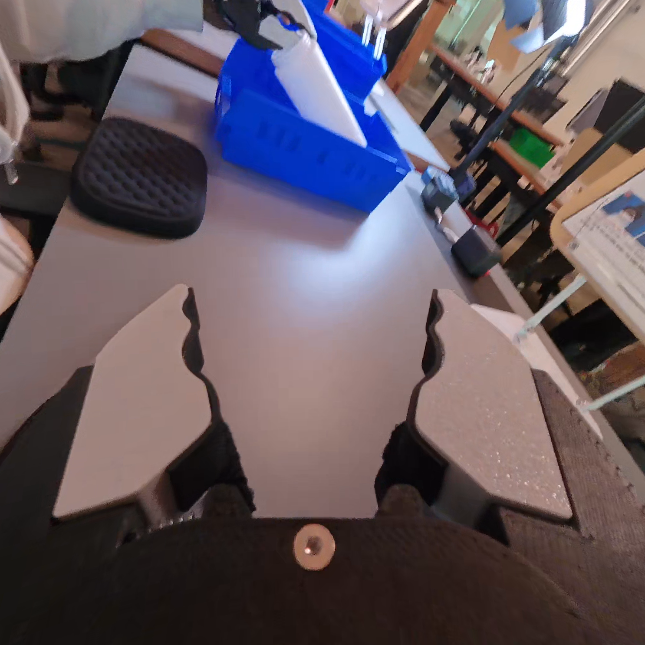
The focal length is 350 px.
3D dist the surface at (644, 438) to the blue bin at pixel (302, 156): 2.731 m
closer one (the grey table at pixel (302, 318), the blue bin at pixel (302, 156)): the grey table
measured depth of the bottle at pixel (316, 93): 0.503 m
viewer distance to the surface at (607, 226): 0.461 m
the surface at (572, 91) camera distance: 4.631 m
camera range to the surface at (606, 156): 1.683 m
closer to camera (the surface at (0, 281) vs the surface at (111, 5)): the surface at (0, 281)
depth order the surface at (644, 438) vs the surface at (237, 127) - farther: the surface at (644, 438)
